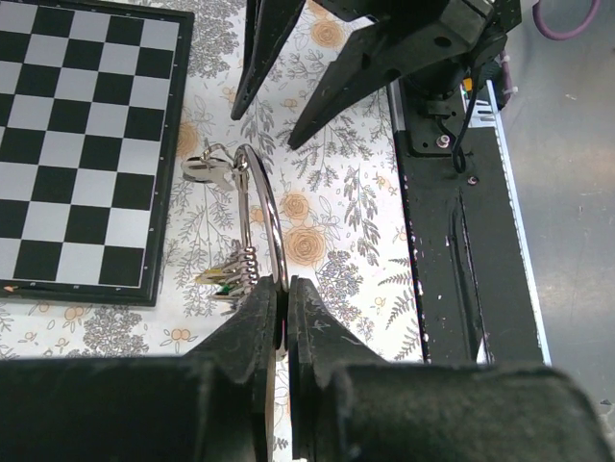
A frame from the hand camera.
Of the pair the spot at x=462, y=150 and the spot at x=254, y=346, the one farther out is the spot at x=462, y=150.
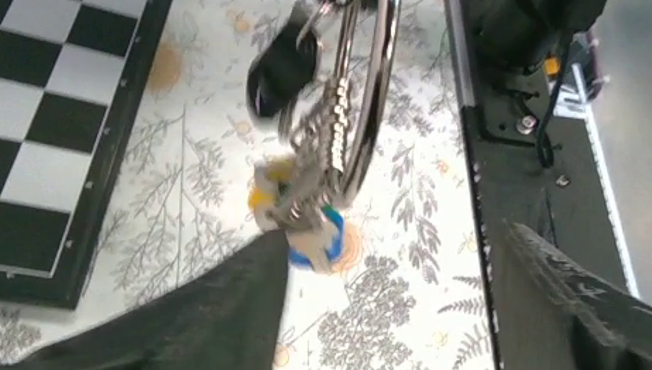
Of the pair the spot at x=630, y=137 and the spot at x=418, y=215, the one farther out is the spot at x=630, y=137.
